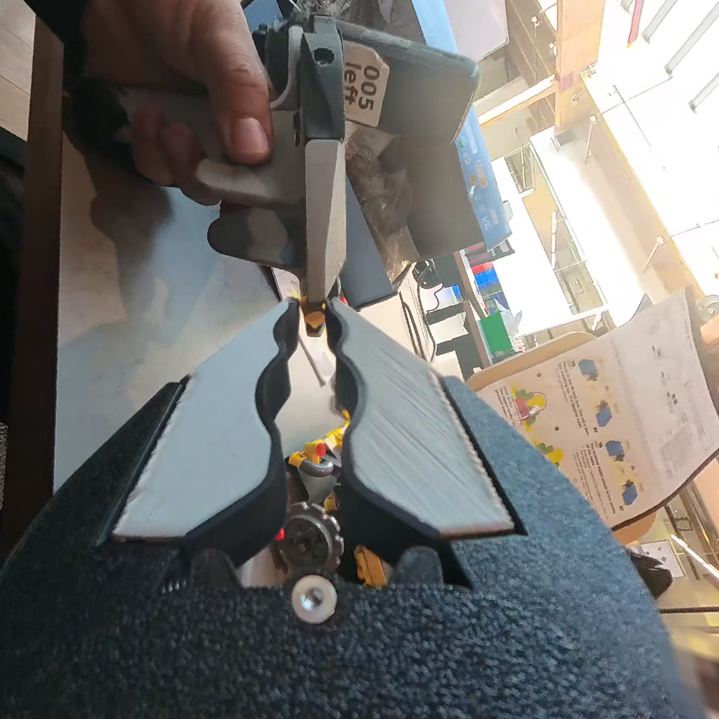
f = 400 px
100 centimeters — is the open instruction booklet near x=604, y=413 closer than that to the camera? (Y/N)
Y
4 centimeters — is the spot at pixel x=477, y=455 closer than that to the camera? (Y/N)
N
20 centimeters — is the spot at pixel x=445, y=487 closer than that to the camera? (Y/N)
Y
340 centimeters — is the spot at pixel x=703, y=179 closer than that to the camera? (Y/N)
N
